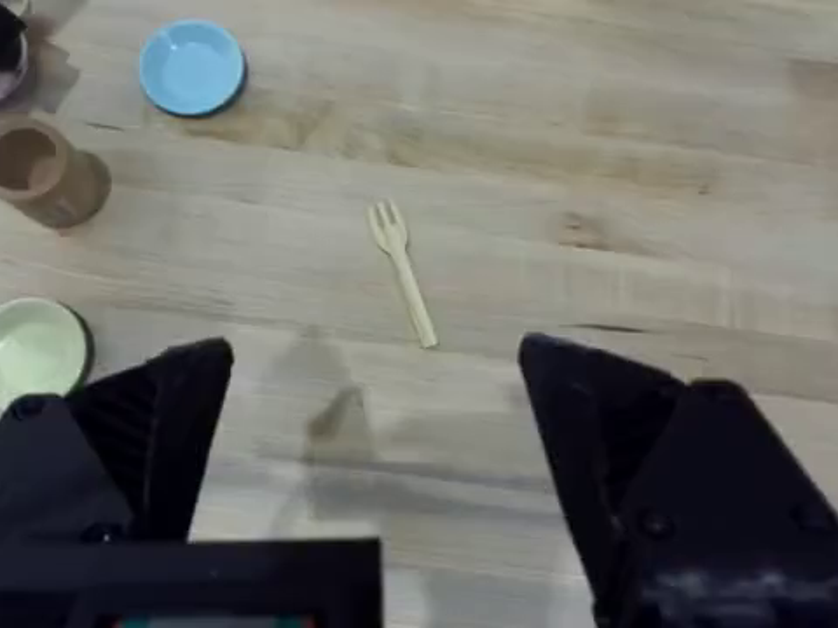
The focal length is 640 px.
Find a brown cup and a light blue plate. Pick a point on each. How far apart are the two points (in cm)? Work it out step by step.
Brown cup: pixel (42, 175), depth ≈ 44.7 cm
Light blue plate: pixel (191, 63), depth ≈ 49.1 cm
Difference in the image plane ≈ 13.2 cm
Depth difference = 49.1 − 44.7 = 4.4 cm
Straight-line distance = √(difference in the image plane² + depth difference²) = √(13.2² + 4.4²) = 13.9 cm
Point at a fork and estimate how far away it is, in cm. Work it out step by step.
Location: (384, 217)
Opposite edges: (377, 202), (438, 339)
Apparent span = √((438 − 377)² + (339 − 202)²) = 150 px
True span ≈ 11.1 cm
Distance from the camera = focal length × true span / apparent span = 640 × 11.1 / 150 = 47.4 cm
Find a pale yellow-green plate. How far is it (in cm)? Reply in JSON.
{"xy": [27, 354], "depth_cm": 44.3}
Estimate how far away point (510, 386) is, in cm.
45.3
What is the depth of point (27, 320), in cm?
44.7
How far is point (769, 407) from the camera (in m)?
0.456
